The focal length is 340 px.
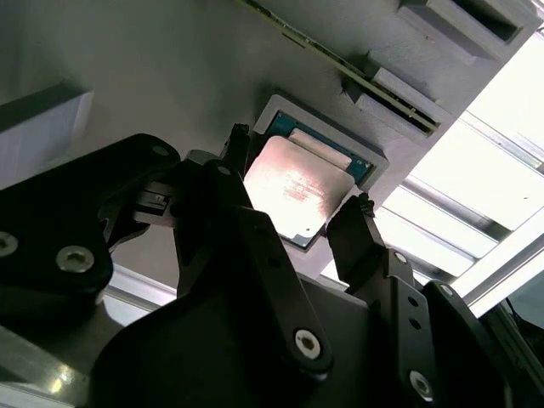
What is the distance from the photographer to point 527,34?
107mm

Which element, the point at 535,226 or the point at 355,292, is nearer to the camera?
the point at 355,292

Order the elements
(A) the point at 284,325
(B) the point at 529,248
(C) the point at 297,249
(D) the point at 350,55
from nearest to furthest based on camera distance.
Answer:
(A) the point at 284,325, (D) the point at 350,55, (C) the point at 297,249, (B) the point at 529,248

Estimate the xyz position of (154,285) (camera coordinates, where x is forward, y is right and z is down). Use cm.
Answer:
(21.6, -7.5, 5.3)

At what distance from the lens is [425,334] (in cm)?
8.2

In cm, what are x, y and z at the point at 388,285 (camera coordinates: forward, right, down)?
(9.6, 3.4, 2.4)

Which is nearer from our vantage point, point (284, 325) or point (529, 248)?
point (284, 325)

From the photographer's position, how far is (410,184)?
17.0 centimetres

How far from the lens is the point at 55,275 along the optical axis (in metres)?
0.058

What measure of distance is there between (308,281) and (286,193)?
6.8cm

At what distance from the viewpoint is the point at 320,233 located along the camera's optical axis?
0.535 feet

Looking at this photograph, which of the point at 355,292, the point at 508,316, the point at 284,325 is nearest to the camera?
the point at 284,325

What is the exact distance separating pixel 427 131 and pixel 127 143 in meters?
0.103

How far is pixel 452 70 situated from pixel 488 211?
8.2 cm

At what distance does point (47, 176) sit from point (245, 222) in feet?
0.155

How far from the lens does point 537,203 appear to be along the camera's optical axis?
172 millimetres

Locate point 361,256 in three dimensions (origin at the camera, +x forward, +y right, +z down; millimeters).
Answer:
(124, 34, 20)

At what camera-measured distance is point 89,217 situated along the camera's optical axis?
0.237ft

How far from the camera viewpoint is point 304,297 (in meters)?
0.073

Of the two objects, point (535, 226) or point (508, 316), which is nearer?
point (535, 226)

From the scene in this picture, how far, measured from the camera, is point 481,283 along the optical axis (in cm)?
20.2

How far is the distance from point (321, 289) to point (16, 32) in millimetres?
155
